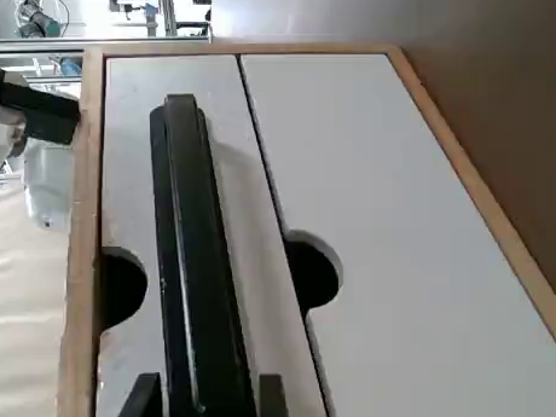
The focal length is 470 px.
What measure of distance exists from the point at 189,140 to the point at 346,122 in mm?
104

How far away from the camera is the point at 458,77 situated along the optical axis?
0.270 m

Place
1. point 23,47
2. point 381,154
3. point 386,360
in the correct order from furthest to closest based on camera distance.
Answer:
point 23,47 → point 381,154 → point 386,360

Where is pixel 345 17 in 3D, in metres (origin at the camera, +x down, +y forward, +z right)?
(-0.165, 0.417, 0.057)

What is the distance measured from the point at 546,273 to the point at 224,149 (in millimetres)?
161

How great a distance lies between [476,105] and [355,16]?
17.7cm

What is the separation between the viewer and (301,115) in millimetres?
268

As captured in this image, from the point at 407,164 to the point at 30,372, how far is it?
4.429 ft

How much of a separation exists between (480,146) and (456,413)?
0.464 feet

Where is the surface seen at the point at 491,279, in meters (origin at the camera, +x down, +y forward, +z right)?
(0.032, 0.212, 0.093)

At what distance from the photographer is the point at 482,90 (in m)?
0.251

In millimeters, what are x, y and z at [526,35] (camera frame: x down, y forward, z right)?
(-77, 221, 110)

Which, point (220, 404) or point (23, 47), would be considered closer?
point (220, 404)

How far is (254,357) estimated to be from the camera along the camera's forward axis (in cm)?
17.3

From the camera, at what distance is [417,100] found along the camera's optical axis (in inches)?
11.42

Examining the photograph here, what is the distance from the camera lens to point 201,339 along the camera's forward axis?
0.138 meters

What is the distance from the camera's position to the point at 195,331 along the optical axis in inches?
5.48

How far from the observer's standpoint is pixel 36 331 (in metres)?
1.331

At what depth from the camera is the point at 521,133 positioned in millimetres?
227

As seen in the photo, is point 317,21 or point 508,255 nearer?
point 508,255

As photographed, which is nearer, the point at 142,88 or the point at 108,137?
the point at 108,137

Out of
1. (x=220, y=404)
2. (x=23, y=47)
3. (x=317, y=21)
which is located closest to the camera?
(x=220, y=404)

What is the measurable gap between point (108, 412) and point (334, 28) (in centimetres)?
38.9
